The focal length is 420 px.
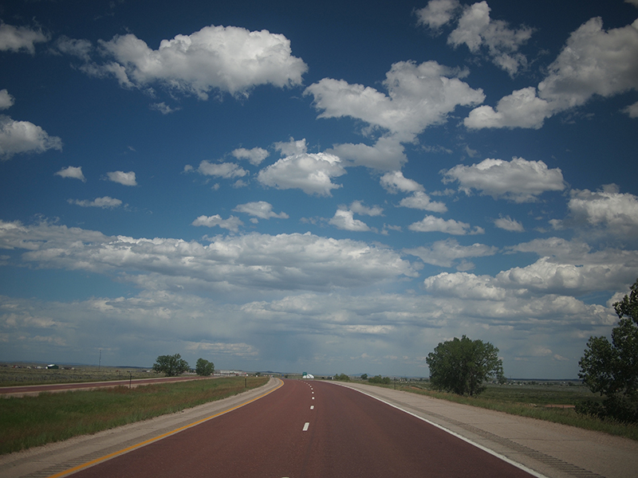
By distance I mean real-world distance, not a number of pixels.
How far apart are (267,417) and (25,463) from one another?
9100 mm

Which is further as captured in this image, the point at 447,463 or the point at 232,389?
the point at 232,389

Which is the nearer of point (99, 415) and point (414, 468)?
point (414, 468)

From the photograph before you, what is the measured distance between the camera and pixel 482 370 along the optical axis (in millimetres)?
79188

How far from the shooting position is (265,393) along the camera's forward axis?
3309 centimetres

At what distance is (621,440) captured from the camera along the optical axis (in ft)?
38.7

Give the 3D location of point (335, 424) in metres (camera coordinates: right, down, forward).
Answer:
(0.56, 6.36, 14.53)

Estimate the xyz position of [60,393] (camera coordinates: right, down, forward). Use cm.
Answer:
(-2240, 1336, 3666)

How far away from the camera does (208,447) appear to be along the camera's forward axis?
9.91 m

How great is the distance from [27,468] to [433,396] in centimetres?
2817

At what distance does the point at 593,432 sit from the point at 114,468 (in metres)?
13.7

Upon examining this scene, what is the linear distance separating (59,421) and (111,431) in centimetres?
522

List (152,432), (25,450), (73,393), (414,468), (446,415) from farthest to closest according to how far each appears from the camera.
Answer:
(73,393)
(446,415)
(152,432)
(25,450)
(414,468)

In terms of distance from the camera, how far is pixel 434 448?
10.0 m

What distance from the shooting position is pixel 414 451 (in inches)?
379

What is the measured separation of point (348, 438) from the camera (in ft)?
37.7

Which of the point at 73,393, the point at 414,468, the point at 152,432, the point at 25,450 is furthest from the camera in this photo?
the point at 73,393

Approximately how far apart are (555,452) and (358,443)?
4.54 metres

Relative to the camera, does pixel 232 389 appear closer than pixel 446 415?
No

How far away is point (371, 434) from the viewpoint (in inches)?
479

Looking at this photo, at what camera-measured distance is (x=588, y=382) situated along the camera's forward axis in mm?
33500

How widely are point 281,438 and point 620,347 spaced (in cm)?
3248

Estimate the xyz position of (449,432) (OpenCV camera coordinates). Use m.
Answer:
(3.84, 5.72, 12.48)
